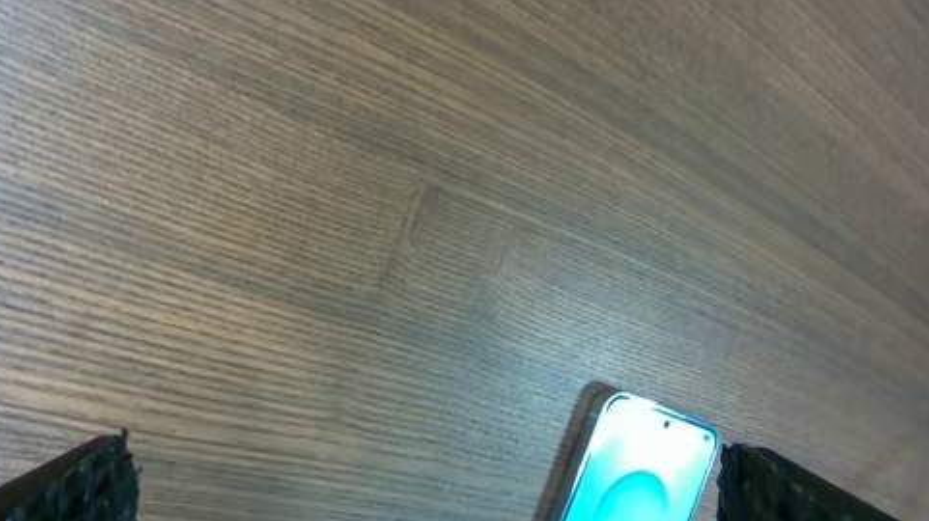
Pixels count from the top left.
### Could you tell me the side and height adjustment to line the gripper up with the phone at [632, 520]?
Needs 0.078 m right and 0.135 m down to point at the phone at [632, 520].

### From this vantage point, how far off is the phone at [632, 520]?
The phone at [632, 520] sits about 0.251 m away.

